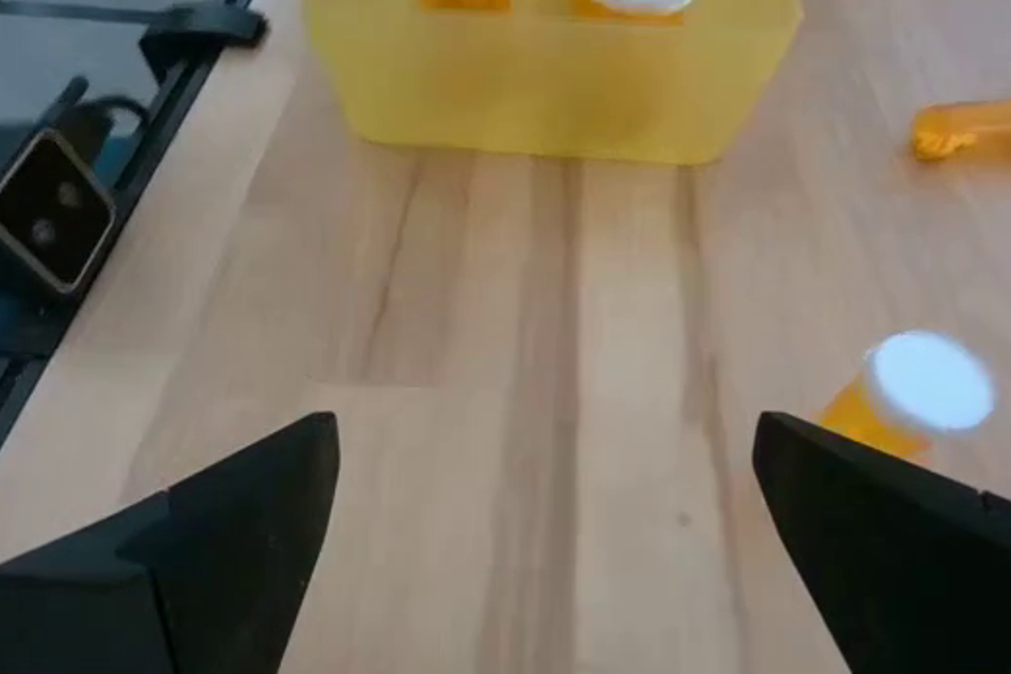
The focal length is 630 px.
**Question:** distance camera the white cap @ (928, 380)
**Answer:** 14.5cm

**Question:** Is the white cap @ (928, 380)'s width bigger than 1.2cm?
**Answer:** yes

